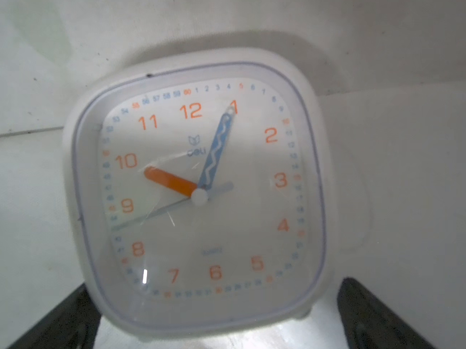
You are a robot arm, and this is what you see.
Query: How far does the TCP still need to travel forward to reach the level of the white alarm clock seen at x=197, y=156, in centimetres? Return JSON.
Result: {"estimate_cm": 2.1}
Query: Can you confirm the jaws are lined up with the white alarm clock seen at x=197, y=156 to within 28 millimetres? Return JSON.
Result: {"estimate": false}
